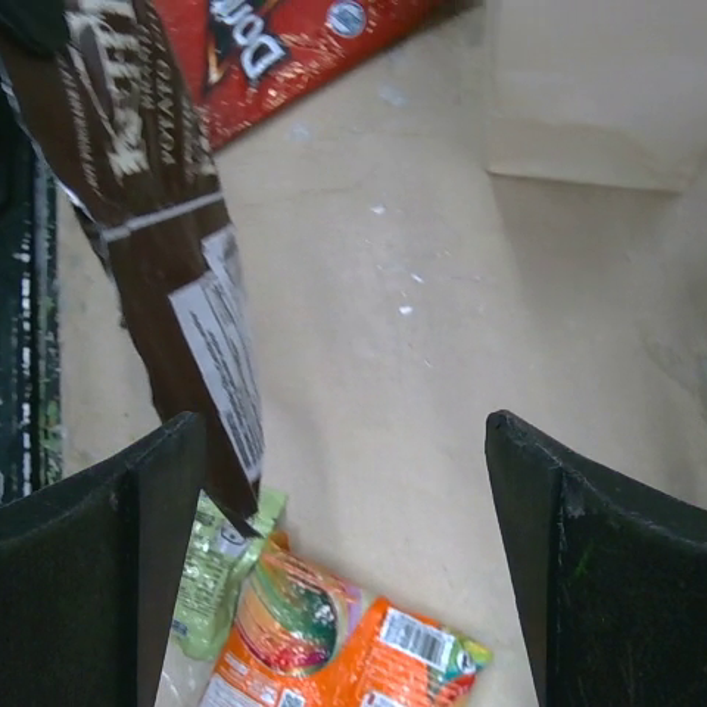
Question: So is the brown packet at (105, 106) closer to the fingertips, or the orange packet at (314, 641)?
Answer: The brown packet is closer.

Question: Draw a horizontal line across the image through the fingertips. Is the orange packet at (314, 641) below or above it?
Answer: In the image, the orange packet at (314, 641) is below the fingertips.

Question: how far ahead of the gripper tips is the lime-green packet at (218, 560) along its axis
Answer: The lime-green packet at (218, 560): 3.4 cm.

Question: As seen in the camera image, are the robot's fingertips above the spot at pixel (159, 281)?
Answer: No.

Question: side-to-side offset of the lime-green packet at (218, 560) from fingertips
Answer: About 7.2 cm to the left.

